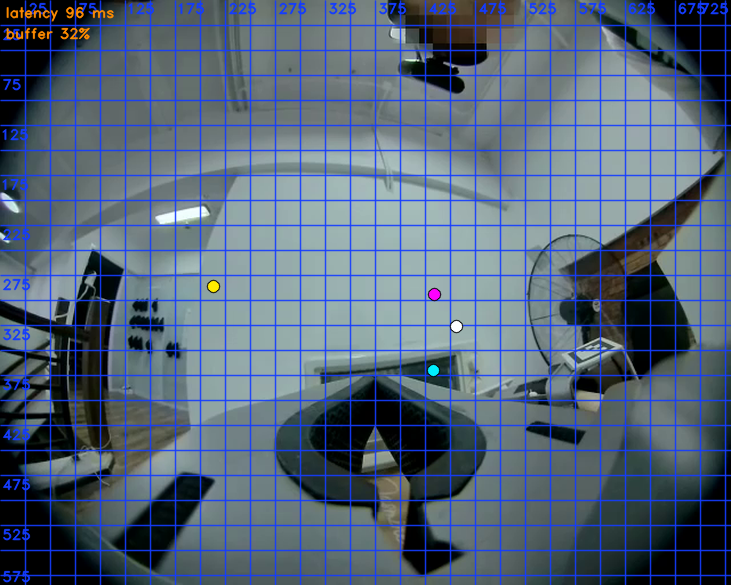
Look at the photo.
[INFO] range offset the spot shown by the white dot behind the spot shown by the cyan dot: 45 cm
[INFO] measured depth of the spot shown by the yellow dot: 63 cm
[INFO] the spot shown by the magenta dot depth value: 85 cm
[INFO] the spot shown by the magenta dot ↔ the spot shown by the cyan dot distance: 54 cm
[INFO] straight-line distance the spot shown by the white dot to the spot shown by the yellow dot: 119 cm
